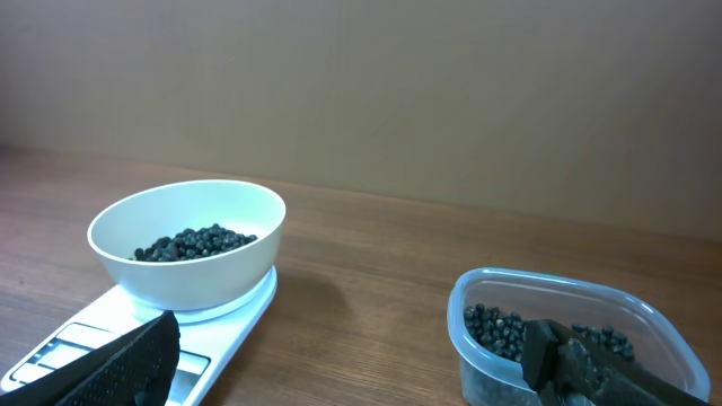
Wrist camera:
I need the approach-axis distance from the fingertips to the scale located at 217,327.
around 17.0 centimeters
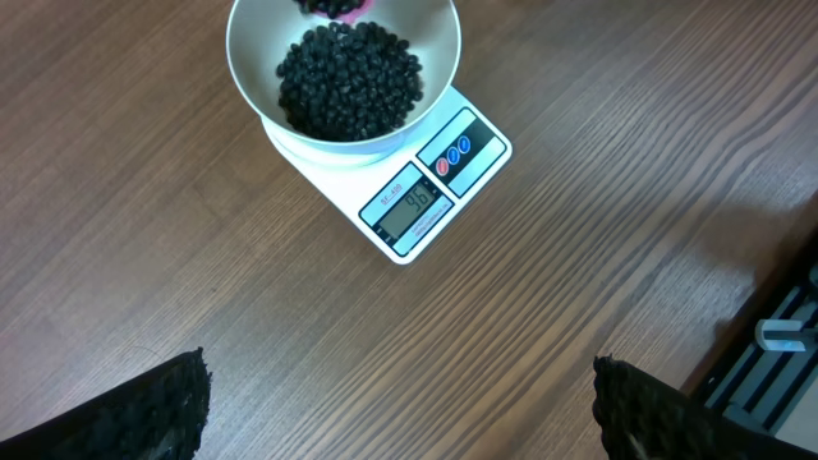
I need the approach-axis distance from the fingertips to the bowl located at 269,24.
around 29.2 centimeters
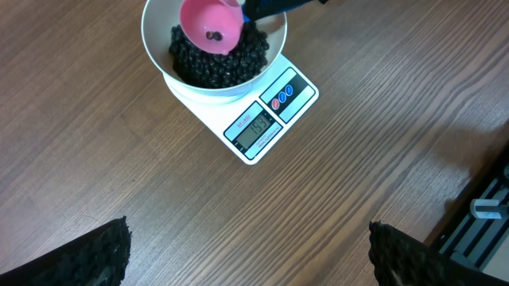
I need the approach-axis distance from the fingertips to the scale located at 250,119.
around 26.8 centimeters
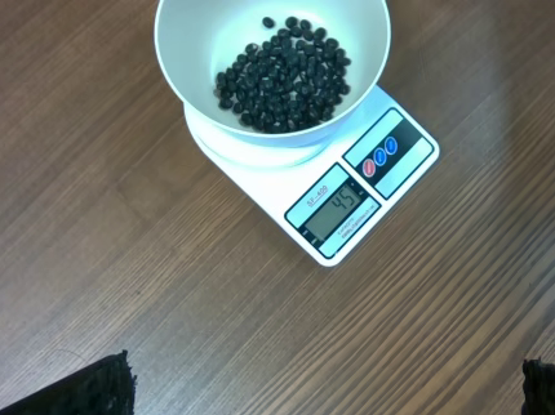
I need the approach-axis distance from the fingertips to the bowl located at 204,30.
around 30.3 centimeters
